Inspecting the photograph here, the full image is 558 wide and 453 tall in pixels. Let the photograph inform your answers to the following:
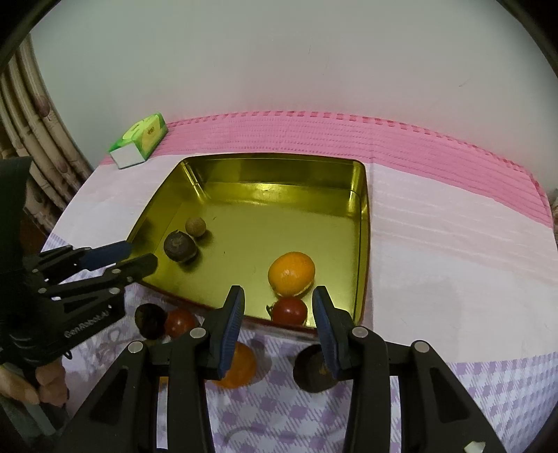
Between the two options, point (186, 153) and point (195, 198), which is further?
point (186, 153)

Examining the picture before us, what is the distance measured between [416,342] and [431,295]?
141 mm

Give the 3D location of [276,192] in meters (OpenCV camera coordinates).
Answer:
(-0.001, -0.056, 0.266)

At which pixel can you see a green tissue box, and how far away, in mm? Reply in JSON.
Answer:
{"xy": [140, 141], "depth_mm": 361}

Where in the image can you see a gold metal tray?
(363,209)

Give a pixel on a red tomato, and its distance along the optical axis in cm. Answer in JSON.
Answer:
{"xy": [289, 311], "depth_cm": 15.9}

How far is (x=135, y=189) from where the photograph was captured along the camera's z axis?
1.092 feet

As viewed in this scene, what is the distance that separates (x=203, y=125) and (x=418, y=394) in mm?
535

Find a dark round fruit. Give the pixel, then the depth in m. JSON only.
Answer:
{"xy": [180, 246], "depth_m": 0.214}

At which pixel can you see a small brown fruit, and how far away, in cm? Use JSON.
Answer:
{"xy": [195, 227], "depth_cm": 23.0}

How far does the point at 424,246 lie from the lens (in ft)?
0.64

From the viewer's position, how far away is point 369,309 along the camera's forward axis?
0.17 meters

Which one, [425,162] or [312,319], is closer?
[312,319]

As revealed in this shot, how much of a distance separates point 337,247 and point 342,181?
0.08 meters

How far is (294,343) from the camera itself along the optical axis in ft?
0.55

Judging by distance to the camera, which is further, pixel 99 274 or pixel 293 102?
pixel 293 102

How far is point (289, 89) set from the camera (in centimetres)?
35.6

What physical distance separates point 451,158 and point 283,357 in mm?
398

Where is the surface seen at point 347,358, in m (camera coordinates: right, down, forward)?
(0.026, 0.045, 0.067)

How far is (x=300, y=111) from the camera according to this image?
38.9cm

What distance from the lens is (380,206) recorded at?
0.761 feet

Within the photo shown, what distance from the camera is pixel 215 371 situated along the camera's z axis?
0.06 metres
